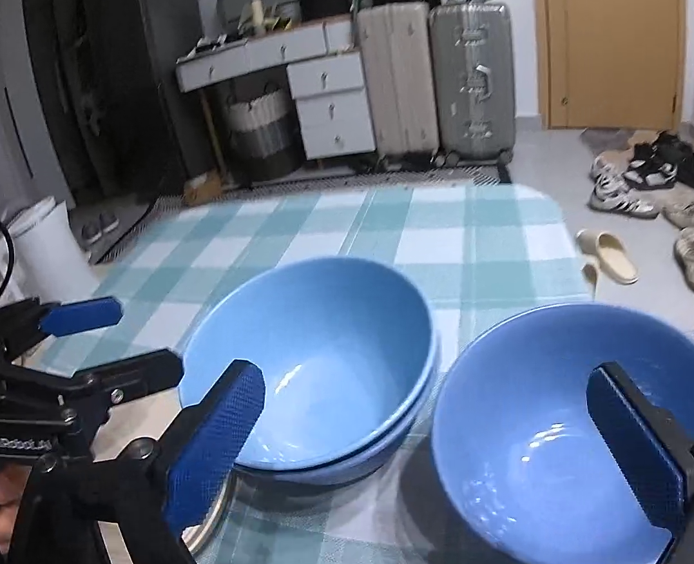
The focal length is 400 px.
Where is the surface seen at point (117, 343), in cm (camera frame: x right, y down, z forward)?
(-33.7, 9.2, 49.8)

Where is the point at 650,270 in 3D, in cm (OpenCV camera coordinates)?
(97.7, -2.3, 100.8)

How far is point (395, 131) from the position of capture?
1921mm

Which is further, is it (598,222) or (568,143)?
(568,143)

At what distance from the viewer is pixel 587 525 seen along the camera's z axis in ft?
0.598

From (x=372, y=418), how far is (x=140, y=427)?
0.666ft

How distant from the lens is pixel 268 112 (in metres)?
2.045

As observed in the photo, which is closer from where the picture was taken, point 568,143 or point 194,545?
point 194,545

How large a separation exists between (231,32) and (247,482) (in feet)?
8.743

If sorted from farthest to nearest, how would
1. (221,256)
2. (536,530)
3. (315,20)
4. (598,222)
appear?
(315,20)
(598,222)
(221,256)
(536,530)

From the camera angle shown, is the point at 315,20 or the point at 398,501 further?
the point at 315,20

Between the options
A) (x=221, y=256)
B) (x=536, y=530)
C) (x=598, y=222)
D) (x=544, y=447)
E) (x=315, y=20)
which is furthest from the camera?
(x=315, y=20)

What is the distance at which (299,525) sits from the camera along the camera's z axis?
0.264 metres

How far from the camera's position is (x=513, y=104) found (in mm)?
1676

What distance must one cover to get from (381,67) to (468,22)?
0.476m

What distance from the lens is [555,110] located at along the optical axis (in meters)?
2.112

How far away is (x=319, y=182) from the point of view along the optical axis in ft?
6.852

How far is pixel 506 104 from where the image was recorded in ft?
5.509

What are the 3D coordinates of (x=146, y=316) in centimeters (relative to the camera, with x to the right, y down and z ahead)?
(-30.1, 5.5, 53.2)

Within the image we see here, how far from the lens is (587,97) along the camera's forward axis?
6.496 ft

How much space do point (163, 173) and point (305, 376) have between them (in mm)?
2455

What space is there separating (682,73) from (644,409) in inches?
115.90

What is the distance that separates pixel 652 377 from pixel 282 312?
308mm
